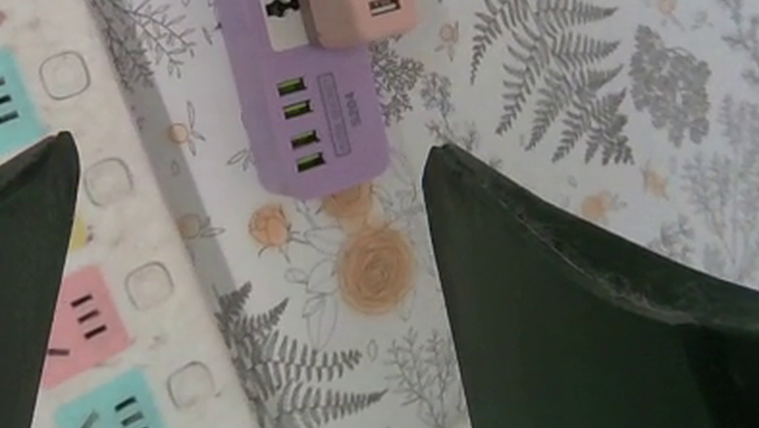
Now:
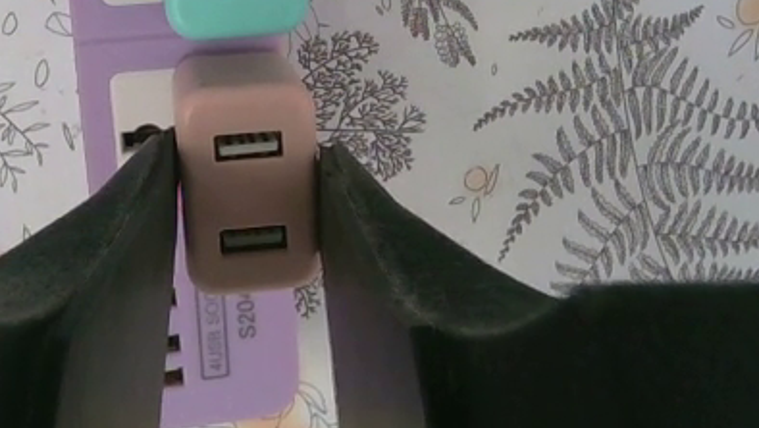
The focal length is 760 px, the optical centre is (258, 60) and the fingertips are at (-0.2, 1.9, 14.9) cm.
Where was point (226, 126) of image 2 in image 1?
out of view
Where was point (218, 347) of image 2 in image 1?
[341, 134]
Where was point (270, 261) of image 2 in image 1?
[395, 16]
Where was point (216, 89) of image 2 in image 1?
out of view
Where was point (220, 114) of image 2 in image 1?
out of view
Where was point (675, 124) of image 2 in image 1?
out of view
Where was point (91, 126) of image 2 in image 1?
[244, 7]
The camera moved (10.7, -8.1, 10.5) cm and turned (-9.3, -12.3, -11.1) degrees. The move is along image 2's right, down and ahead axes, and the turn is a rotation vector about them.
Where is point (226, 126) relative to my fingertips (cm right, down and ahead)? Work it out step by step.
In image 1: out of view, so can't triangulate
Depth by eye ~ 13.6 cm
Right of the camera = (x - centre x) * depth / focal length = (226 - 258) * 13.6 / 760 = -0.6 cm
Down from the camera = (y - centre y) * depth / focal length = (126 - 60) * 13.6 / 760 = 1.2 cm
Offset = (right, down, depth) - fingertips = (-0.6, 1.2, 13.6) - (-0.2, 1.9, 14.9) = (-0.4, -0.7, -1.3) cm
Between the fingers? maybe
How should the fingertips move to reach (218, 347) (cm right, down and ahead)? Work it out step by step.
In image 1: (341, 134)
Lens distortion: small
Corrected for the turn = (341, 134) rotated by (9.3, 12.3, 11.1) degrees = (507, 43)
Disparity in y = 43 - 347 = -304 px
Pixels from centre = 43 - 60 = -17 px
Depth = (focal length * move down - pixels from centre * move ahead) / disparity = (760 * (-8.1) - (-17) * 10.5) / (-304) = (-6156 - (-178.5)) / (-304) = -5977.5 / (-304) = 19.7 cm
Right of the camera = (x - centre x) * depth / focal length = (218 - 258) * 19.7 / 760 = -1.0 cm
Down from the camera = (y - centre y) * depth / focal length = (347 - 60) * 19.7 / 760 = 7.4 cm
Offset = (right, down, depth) - fingertips = (-1.0, 7.4, 19.7) - (-0.2, 1.9, 14.9) = (-0.8, 5.5, 4.8) cm
Between the fingers? no
